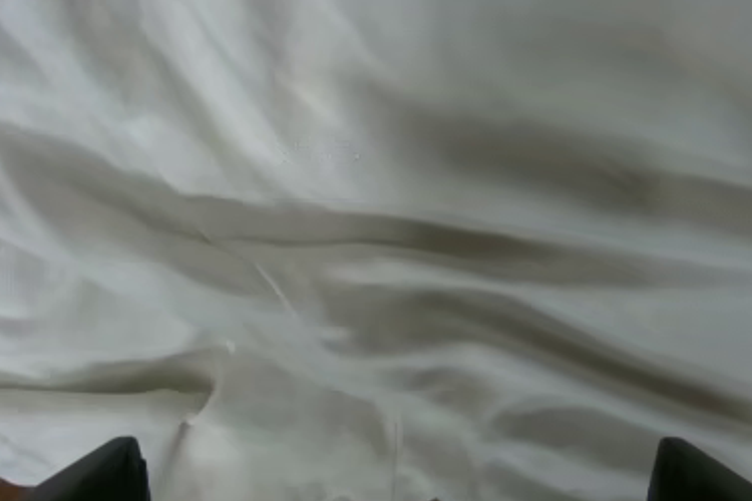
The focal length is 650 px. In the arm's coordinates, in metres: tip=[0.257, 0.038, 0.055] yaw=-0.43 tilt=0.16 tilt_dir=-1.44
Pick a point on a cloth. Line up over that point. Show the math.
Cloth: at (396, 189)
Going straight down, the gripper lands at: (378, 220)
Error right in the picture ≈ 0.004 m
Error up in the picture ≈ 0.008 m
Picture right, in the arm's axes = (cos(yaw), sin(yaw)) = (cos(-0.43), sin(-0.43)) = (0.909, -0.417)
Picture up, in the arm's axes = (-sin(yaw), cos(yaw)) = (0.417, 0.909)
Move = error right · picture right + error up · picture up = 0.004 · (0.909, -0.417) + 0.008 · (0.417, 0.909) = (0.007, 0.006) m
New position = tip + move = (0.257, 0.038) + (0.007, 0.006) = (0.264, 0.044) m
Length of the move = √(0.007² + 0.006²) = 0.009 m
Lined up before the move (within 0.02 m)? 0.009 < 0.02, so yes
